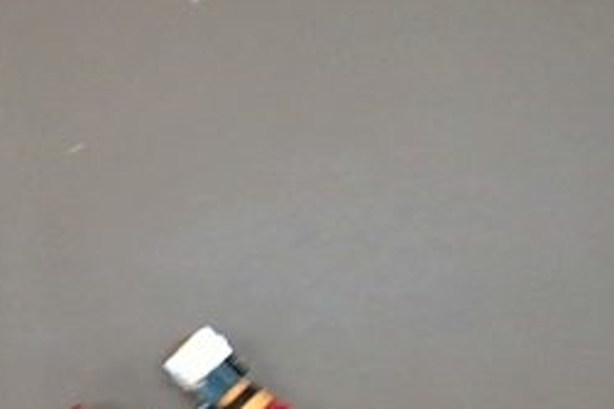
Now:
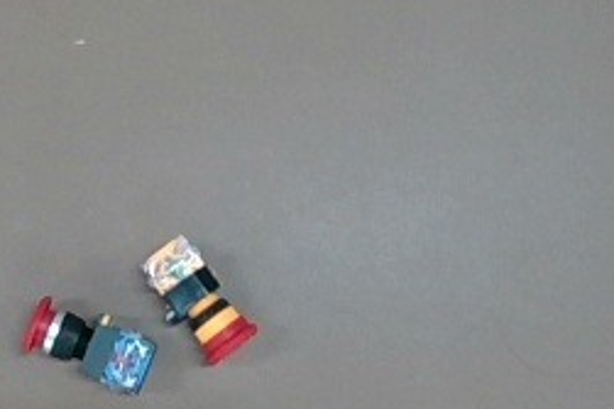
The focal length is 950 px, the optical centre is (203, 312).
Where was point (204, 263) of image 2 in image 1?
[232, 351]
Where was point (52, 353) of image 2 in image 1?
out of view
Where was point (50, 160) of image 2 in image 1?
[61, 268]
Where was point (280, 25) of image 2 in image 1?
[270, 108]
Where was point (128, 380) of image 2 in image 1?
out of view
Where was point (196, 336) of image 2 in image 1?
out of view
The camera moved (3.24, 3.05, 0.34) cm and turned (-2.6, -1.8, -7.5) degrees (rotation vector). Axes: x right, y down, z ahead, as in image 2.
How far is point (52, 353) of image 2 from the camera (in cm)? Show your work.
Match in image 1: out of view, so can't triangulate
Depth ≈ 57.7 cm
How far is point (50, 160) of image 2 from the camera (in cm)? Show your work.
Match in image 1: (61, 268)
Lens distortion: small
Without the rotation = (61, 268) rotated by (2.6, 1.8, 7.5) degrees = (101, 209)
Disparity in x = 101 − 50 = 51 px
Pixels from centre = 101 − 203 = -102 px
Depth = (focal length × move right − pixels from centre × move ahead) / disparity = (950 × 3.24 − (-102) × 0.34) / 51 = (3078 − (-34.68)) / 51 = 3112.68 / 51 = 61.0 cm
